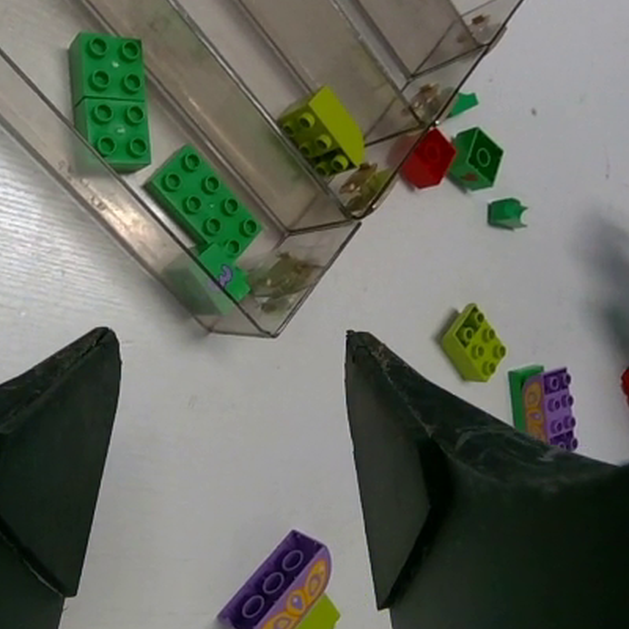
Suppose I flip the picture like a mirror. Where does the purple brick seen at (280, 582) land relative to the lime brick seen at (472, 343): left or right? Right.
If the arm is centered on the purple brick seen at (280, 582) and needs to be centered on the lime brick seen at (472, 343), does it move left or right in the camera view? Right.
